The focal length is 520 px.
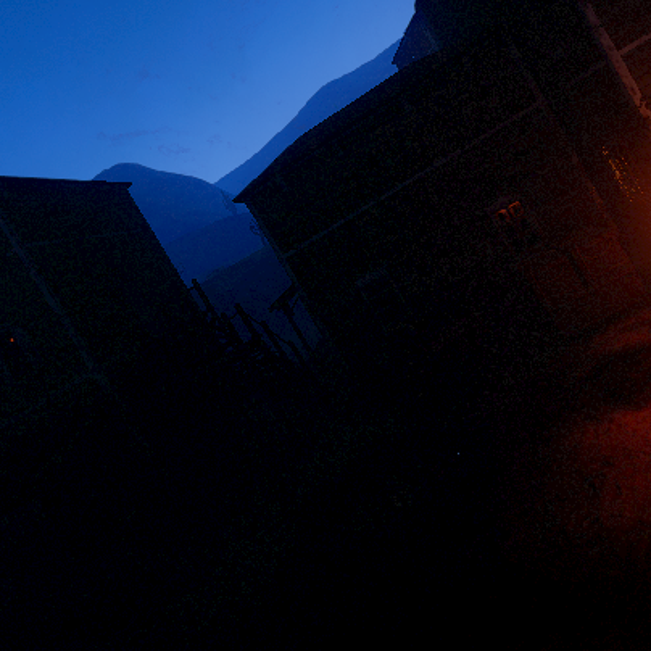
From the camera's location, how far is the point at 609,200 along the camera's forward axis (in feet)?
47.0

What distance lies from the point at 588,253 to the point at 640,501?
6495 millimetres

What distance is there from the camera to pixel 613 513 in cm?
710

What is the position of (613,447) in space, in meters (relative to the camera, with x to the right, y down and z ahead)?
(4.28, 1.77, 8.24)

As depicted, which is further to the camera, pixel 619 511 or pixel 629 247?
pixel 629 247

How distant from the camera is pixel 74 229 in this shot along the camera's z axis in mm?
16299

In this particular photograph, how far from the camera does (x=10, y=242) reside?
44.5 ft

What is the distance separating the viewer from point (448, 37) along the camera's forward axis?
769 inches

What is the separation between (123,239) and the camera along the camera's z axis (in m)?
18.8

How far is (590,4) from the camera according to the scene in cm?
988

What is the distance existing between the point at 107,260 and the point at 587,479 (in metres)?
15.3

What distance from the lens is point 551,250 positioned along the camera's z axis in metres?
12.7

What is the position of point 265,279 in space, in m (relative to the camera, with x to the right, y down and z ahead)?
(-5.19, -4.04, 42.75)

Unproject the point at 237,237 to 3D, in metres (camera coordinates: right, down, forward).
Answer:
(-12.64, -12.74, 71.54)

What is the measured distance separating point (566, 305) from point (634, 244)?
15.0 feet

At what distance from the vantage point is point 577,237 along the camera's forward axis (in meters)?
12.6

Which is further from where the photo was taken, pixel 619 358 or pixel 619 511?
pixel 619 358

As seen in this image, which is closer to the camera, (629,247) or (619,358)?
(619,358)

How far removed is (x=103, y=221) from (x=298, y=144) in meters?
8.15

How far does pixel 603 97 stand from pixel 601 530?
9112 millimetres

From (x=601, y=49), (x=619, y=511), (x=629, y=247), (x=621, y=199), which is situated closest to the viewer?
(x=619, y=511)

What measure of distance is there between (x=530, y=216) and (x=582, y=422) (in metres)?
6.49

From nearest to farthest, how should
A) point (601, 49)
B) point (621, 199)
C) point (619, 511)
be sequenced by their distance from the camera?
point (619, 511) → point (601, 49) → point (621, 199)
